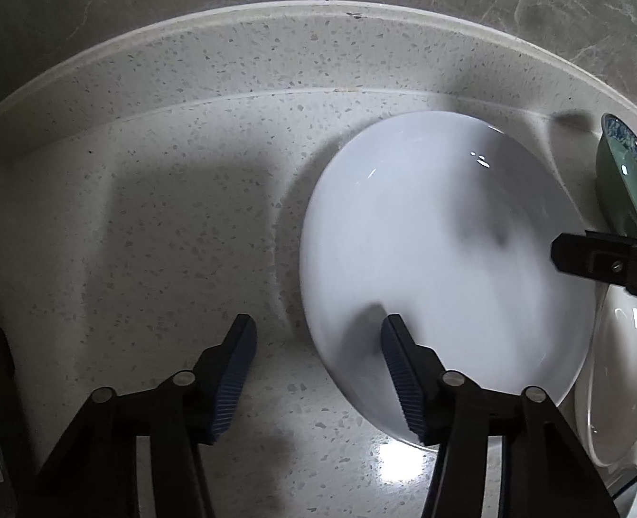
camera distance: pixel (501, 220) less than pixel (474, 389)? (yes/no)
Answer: no
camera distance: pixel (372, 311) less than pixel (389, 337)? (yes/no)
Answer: no
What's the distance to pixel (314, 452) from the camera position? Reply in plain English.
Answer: The camera is 11.1 centimetres from pixel (314, 452).
